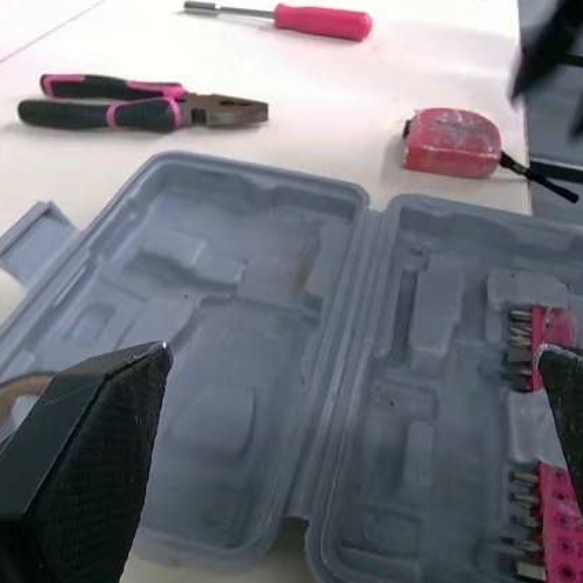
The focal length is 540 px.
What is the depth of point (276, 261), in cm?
25.1
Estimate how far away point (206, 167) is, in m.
0.29
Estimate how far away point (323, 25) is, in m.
0.48
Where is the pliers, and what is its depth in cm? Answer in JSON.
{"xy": [149, 106], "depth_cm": 33.9}
